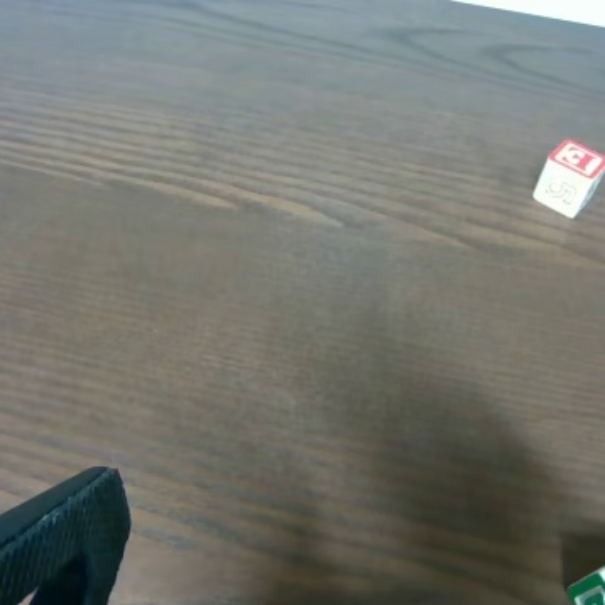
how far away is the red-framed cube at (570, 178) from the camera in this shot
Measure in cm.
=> 32.3
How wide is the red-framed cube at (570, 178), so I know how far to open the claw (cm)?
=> 3.1
